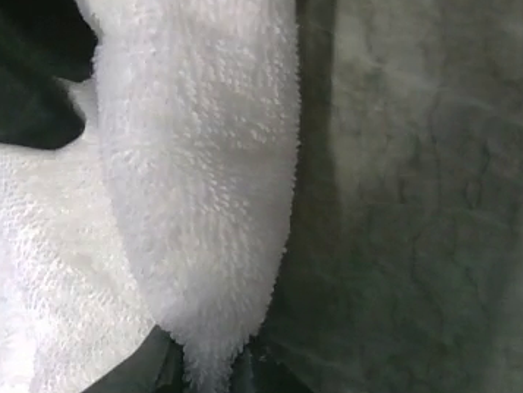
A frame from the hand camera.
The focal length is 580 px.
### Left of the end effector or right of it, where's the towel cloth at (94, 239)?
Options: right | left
left

